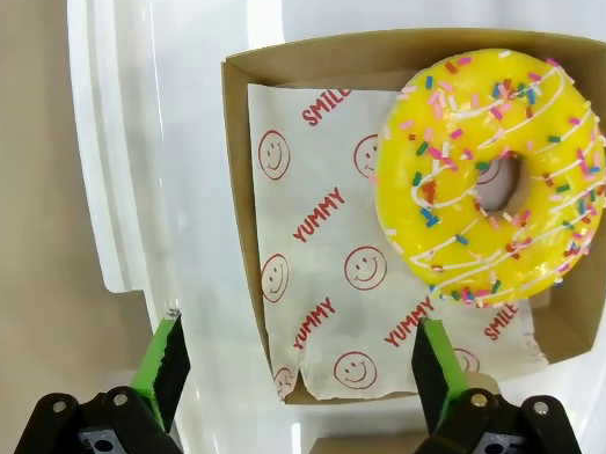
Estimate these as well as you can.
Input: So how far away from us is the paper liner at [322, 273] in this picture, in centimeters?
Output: approx. 17.0 centimetres
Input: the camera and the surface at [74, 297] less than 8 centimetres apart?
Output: no
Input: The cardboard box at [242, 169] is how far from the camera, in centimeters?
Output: approx. 13.9 centimetres
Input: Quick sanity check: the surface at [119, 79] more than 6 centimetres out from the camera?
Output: yes
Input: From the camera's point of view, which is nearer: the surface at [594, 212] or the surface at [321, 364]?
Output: the surface at [594, 212]
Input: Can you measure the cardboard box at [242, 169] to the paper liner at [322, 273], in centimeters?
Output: approx. 5.7 centimetres
